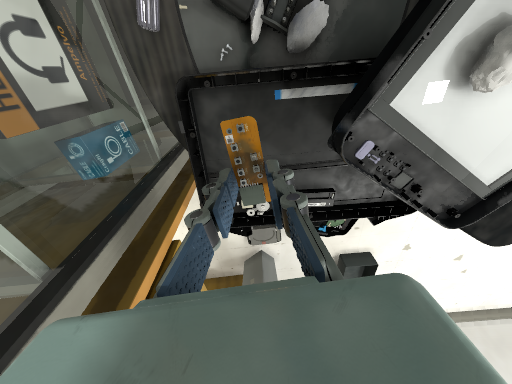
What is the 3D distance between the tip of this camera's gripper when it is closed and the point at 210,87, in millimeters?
187

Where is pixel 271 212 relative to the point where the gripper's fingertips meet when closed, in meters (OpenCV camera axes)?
(0.038, 0.050, 0.242)

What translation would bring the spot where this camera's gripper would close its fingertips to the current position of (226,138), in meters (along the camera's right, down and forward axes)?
(-0.021, -0.040, -0.004)

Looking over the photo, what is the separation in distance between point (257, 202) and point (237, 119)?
0.084m

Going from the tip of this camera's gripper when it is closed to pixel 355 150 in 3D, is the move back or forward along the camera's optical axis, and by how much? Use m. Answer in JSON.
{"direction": "forward", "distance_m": 0.050}

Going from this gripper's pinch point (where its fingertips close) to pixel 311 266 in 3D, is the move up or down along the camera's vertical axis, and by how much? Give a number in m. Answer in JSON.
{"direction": "down", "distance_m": 0.033}

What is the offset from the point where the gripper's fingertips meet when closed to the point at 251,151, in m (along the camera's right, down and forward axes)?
(0.001, -0.030, 0.002)

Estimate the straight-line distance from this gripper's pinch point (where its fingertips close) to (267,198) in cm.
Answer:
3.8

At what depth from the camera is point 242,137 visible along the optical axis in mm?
166

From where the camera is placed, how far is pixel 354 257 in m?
1.221

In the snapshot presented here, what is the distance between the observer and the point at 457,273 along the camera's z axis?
140.2 cm

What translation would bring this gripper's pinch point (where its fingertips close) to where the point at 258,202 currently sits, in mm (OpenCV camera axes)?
(7, 17, 31)

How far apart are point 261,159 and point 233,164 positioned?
0.087 feet

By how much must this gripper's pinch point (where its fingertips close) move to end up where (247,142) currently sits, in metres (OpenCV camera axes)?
(-0.003, -0.037, -0.002)

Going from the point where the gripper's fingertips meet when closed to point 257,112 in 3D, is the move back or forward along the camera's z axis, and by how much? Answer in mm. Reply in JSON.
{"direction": "forward", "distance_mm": 141}

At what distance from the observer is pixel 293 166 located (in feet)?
1.180

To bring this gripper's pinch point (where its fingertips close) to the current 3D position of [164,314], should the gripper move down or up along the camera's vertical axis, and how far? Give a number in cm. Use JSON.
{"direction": "down", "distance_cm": 3.5}

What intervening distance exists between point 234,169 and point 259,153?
28mm

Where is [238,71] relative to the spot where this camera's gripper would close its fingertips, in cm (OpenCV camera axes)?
(-1.8, -15.2, 8.3)

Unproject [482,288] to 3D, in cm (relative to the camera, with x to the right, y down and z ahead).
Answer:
(178.8, 76.2, 151.8)
